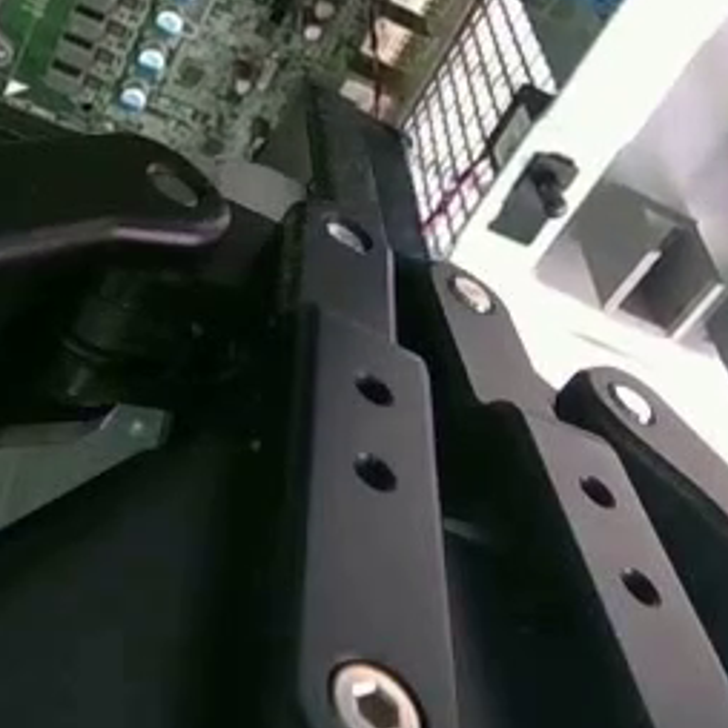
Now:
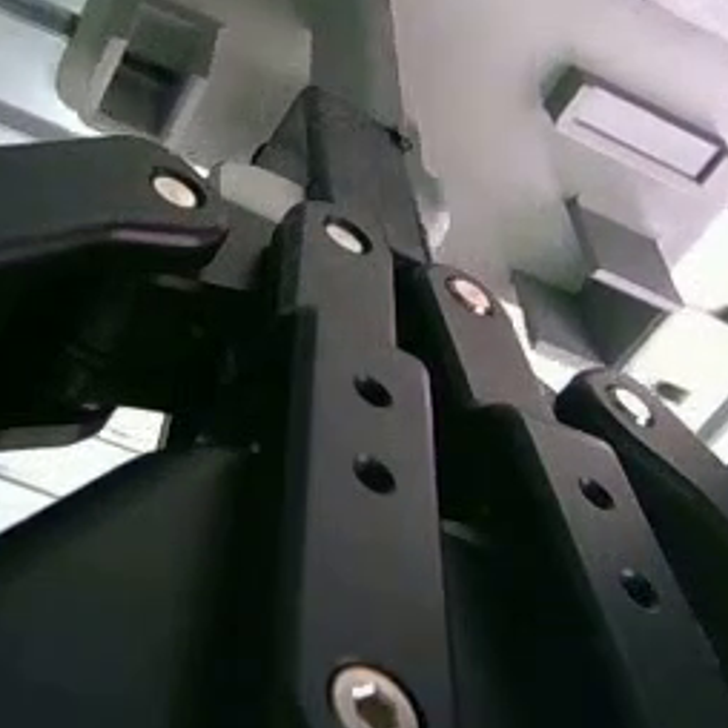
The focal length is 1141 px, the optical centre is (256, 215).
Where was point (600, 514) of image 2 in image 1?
on the gripper
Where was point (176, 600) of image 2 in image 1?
on the gripper
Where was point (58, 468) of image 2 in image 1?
hidden
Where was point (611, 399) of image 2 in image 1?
on the gripper
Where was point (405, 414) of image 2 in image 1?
on the gripper
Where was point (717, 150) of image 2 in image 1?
out of view
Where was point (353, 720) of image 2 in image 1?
on the gripper
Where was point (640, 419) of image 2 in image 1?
on the gripper
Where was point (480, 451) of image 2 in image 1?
on the gripper
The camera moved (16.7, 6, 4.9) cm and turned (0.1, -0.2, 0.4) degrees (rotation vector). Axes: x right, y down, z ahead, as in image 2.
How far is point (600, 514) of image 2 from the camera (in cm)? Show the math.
In image 1: it moves with the camera, so can't triangulate
Depth by eye: about 9.2 cm
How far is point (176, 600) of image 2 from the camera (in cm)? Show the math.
In image 1: it moves with the camera, so can't triangulate
Depth by eye: about 7.5 cm
